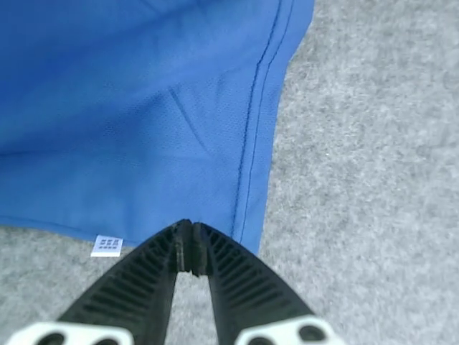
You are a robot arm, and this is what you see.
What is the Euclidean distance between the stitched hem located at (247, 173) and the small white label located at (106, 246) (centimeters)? My estimate is 9.1 centimeters.
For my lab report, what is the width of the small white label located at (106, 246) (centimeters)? Just about 1.5 centimeters.
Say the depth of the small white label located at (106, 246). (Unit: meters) Estimated at 0.187 meters.
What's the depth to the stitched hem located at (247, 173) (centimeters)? Around 18.2 centimeters.
